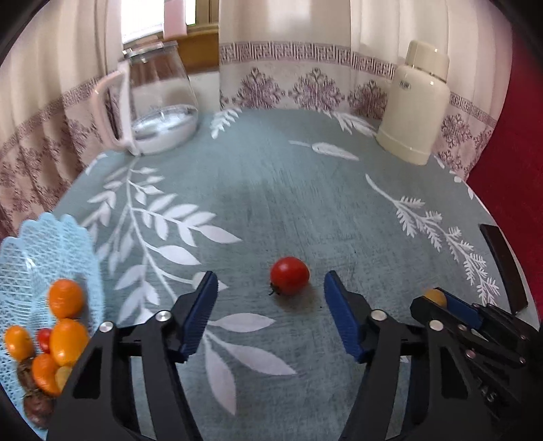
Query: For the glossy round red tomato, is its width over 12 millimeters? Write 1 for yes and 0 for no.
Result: 1
